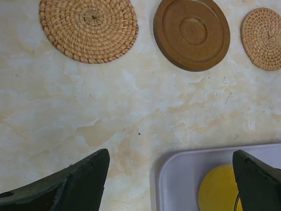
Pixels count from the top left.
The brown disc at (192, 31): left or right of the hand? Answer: right
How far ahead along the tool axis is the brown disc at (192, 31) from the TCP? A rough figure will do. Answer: about 20 cm
